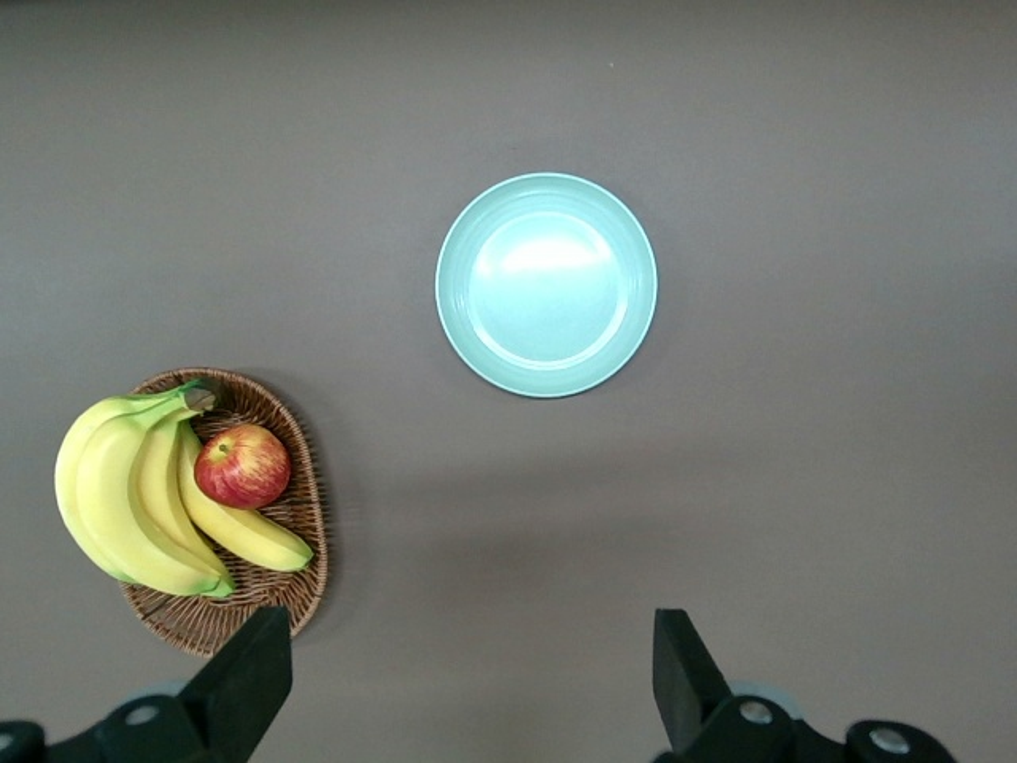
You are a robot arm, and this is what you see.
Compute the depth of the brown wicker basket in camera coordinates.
The camera is 58.4 centimetres from the brown wicker basket.
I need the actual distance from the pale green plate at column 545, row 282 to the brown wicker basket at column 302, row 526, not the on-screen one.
I get 32.5 centimetres.
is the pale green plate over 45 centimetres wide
No
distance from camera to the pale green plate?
Looks like 56.7 centimetres.
